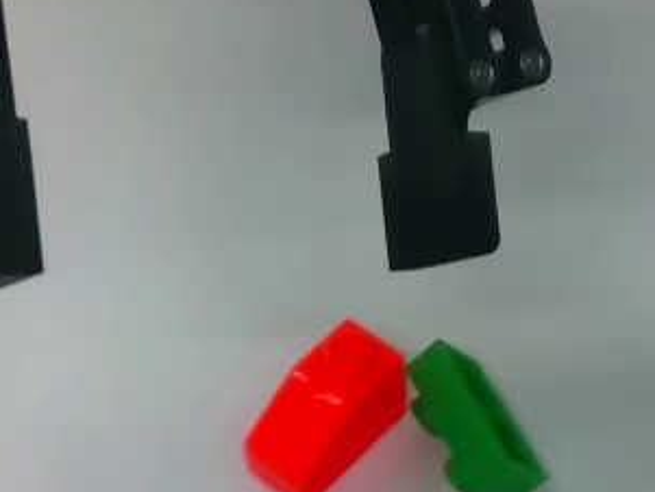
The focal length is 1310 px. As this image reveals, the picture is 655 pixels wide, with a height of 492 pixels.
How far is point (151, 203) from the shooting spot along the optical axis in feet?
1.022

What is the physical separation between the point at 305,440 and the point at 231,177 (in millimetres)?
88

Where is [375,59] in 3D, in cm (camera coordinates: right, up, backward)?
(1.2, 4.7, -33.9)

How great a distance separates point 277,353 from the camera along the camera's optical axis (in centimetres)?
28.0

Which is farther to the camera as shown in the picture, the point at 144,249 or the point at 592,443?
the point at 144,249

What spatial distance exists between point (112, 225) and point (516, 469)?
0.117m

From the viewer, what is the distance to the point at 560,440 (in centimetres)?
25.9

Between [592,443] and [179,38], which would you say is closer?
[592,443]

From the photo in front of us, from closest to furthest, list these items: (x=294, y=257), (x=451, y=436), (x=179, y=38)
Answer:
(x=451, y=436) → (x=294, y=257) → (x=179, y=38)

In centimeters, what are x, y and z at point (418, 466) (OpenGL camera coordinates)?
(1.8, -4.4, -25.7)

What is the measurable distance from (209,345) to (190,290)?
0.016 metres

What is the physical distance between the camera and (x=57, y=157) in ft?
1.062

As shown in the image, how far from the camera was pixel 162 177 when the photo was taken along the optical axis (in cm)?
31.7

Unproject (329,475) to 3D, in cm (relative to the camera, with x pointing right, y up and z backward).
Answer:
(0.0, -4.4, -25.2)

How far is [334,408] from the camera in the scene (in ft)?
0.820

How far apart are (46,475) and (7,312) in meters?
0.045

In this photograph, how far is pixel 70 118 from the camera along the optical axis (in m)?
0.333

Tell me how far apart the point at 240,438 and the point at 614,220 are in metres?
0.099

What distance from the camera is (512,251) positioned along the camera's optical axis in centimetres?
29.3

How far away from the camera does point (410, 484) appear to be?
255 mm

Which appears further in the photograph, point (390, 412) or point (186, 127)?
point (186, 127)

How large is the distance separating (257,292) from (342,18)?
9.4cm

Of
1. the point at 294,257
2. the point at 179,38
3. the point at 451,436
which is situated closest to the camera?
the point at 451,436
